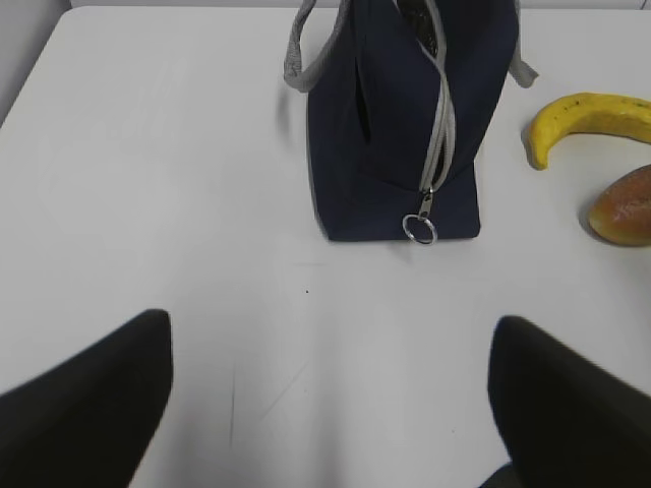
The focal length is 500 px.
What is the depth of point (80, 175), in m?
0.490
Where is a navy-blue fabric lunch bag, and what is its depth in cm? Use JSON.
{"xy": [403, 81], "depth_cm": 32.3}
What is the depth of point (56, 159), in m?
0.504
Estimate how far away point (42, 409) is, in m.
0.073
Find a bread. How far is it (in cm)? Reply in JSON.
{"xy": [620, 214], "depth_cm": 42.3}
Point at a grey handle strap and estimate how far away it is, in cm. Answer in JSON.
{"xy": [299, 78], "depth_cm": 44.4}
